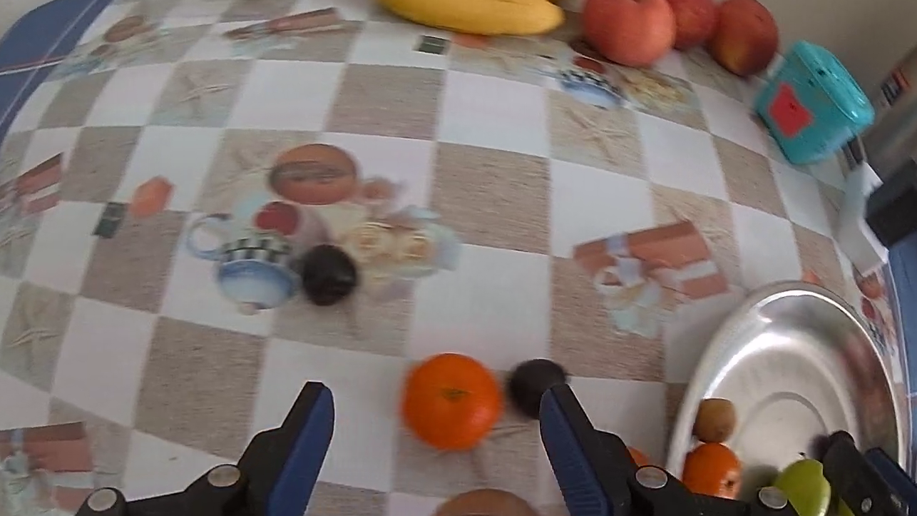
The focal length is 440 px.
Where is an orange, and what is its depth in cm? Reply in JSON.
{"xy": [451, 405], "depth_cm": 15.8}
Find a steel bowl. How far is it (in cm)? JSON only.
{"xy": [803, 372], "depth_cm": 19.9}
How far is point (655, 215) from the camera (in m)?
0.233
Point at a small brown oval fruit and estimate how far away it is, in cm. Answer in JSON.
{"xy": [716, 418], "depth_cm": 17.0}
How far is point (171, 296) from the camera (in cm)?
19.9
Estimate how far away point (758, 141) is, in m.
0.272
